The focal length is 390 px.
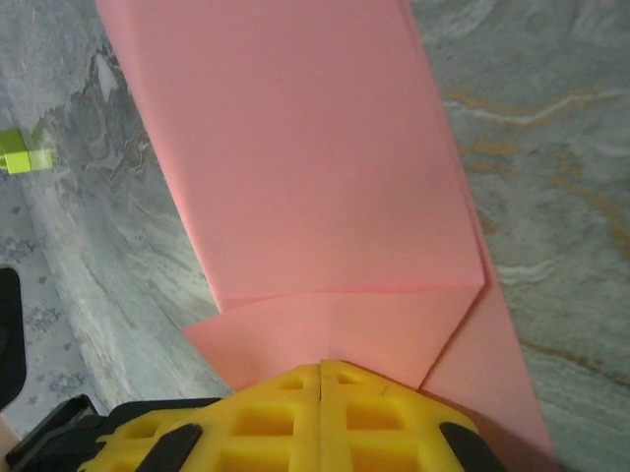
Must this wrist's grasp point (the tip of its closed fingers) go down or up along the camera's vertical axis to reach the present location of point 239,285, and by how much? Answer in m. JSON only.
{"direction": "up", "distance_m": 0.020}

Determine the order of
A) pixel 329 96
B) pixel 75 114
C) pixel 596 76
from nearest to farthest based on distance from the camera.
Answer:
1. pixel 596 76
2. pixel 329 96
3. pixel 75 114

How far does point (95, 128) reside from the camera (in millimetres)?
189

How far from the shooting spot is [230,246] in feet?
0.385

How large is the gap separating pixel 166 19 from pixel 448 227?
9.7 centimetres

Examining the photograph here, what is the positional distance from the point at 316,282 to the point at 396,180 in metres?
0.034

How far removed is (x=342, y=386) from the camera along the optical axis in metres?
0.076

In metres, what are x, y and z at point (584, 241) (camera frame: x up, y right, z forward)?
(-0.001, 0.034, 0.048)

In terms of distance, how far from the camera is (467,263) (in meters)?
0.060

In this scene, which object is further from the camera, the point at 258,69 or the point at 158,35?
the point at 158,35

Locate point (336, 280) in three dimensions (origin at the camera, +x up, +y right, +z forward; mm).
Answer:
(-10, 4, 84)

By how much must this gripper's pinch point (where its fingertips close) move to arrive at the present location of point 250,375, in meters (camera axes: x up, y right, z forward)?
(-0.010, -0.023, 0.032)

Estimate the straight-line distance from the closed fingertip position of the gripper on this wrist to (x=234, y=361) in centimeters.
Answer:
4.4

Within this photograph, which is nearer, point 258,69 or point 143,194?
point 258,69

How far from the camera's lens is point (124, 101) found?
0.150 metres

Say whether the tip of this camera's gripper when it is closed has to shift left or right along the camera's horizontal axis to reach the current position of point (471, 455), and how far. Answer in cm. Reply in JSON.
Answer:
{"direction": "right", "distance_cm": 2.1}

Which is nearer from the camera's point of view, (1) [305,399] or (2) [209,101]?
(1) [305,399]

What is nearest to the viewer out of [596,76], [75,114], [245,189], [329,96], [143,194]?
[596,76]

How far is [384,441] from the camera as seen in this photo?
59mm

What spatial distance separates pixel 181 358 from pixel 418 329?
0.160m

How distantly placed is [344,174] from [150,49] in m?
0.087

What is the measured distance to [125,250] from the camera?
0.216 m

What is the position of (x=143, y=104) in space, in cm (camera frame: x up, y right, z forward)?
(4.6, -6.1, 13.4)

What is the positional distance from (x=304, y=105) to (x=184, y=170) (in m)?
0.065

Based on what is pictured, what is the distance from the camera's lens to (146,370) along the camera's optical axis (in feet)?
0.894

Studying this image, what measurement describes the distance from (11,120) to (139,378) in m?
0.326

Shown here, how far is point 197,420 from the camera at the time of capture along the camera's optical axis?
0.065 m
